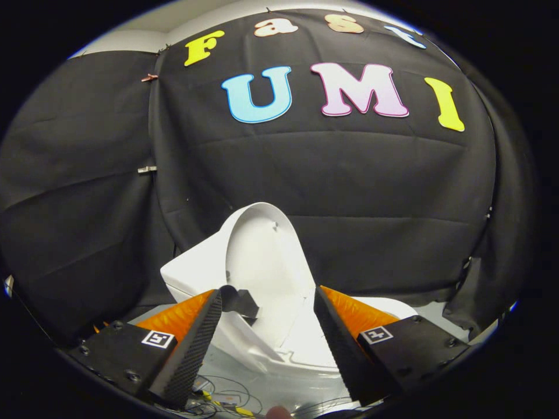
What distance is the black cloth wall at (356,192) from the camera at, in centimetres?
72.6 cm.
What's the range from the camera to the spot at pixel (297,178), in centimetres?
77.8 cm.
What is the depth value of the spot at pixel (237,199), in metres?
0.891 m.
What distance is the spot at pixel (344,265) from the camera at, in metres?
0.851 m.
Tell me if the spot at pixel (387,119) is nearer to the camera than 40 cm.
No.
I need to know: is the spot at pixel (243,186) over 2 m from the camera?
No.
